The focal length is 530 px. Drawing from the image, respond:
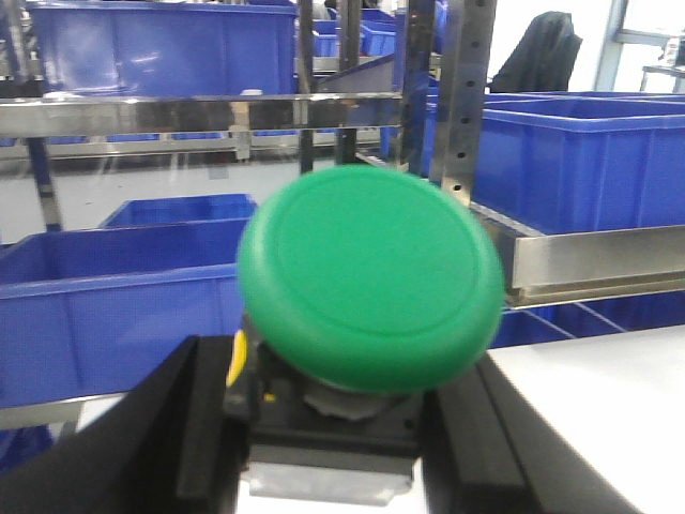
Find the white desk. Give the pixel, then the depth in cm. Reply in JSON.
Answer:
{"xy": [599, 397], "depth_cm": 67.4}

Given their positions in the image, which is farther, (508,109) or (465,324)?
(508,109)

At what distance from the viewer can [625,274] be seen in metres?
0.732

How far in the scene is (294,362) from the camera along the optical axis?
7.6cm

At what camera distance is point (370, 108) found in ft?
2.202

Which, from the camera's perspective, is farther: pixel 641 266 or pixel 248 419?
pixel 641 266

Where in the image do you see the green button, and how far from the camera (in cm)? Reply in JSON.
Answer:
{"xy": [369, 280], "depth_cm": 7.6}

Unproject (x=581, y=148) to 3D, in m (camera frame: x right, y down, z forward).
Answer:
(0.319, -0.109, 0.674)

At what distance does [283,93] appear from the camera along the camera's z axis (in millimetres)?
1027

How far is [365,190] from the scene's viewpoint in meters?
0.085

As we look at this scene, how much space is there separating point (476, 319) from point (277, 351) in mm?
29

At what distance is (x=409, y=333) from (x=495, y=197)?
2.849 feet

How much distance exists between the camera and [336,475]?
0.327ft

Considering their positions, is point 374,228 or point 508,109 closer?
point 374,228

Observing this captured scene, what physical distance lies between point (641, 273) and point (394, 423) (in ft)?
2.520

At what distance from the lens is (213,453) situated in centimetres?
8.4

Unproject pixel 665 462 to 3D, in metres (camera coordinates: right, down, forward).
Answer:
(0.373, 0.253, 0.589)

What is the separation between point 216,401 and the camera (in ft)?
0.308

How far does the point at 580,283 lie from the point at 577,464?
0.728 meters
